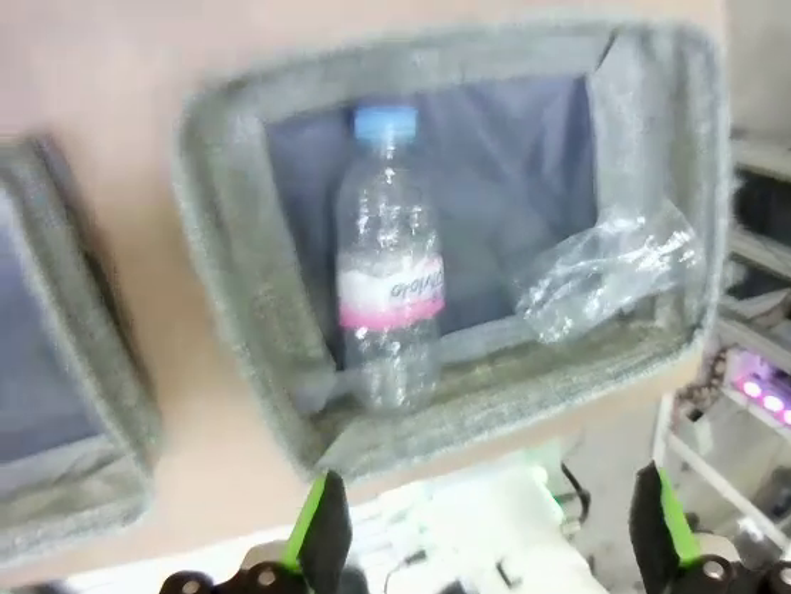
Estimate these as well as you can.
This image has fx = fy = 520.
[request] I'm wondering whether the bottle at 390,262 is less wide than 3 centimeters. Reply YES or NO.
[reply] NO
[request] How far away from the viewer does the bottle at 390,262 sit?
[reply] Roughly 10.2 inches
